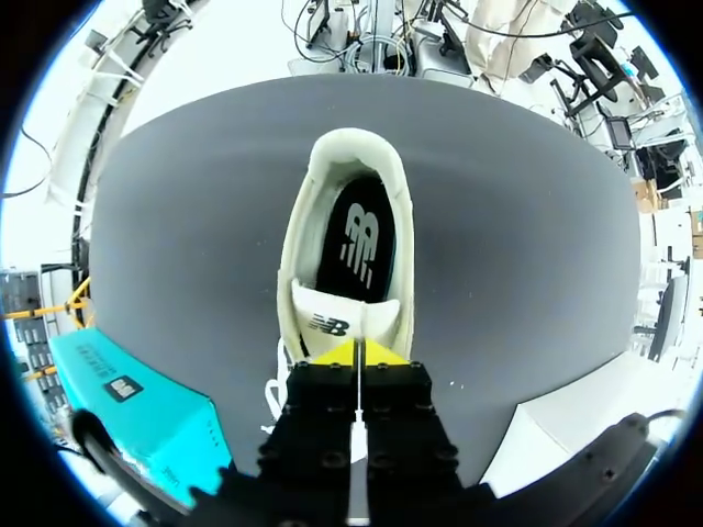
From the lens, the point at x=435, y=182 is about 8.3 inches away.
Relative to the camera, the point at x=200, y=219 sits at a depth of 8.4 inches.
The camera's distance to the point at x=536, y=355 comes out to 8.2 inches.
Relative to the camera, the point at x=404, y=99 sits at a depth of 8.3 inches.
